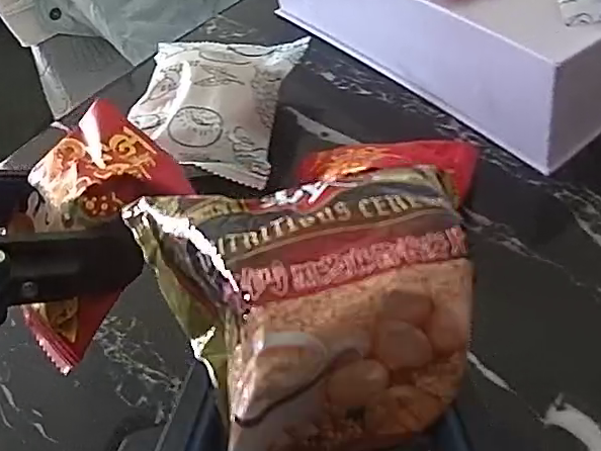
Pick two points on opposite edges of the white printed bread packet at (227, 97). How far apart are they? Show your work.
True size ≈ 6.5 cm
Opposite edges: (153, 75), (275, 112)
Apparent size = √((275 − 153)² + (112 − 75)²) = 127 px
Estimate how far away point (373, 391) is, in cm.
9.6
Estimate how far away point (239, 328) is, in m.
0.100
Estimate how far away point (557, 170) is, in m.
0.269
